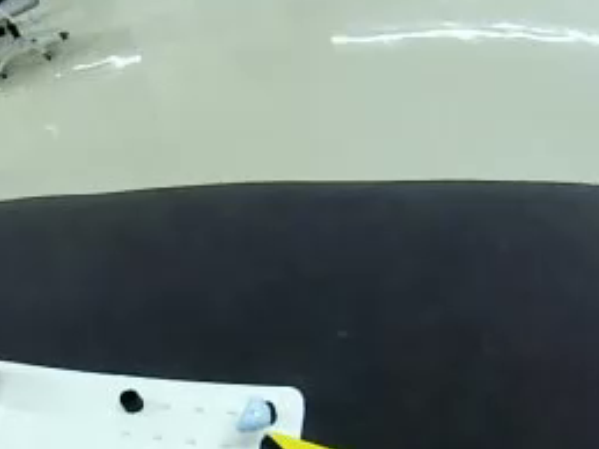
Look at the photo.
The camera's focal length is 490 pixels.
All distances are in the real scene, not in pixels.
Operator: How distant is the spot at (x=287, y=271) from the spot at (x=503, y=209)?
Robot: Around 182 mm.
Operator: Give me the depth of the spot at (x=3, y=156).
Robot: I'd estimate 1957 mm.
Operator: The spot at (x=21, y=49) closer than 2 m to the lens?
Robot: No
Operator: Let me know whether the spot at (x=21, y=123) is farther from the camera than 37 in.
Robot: Yes
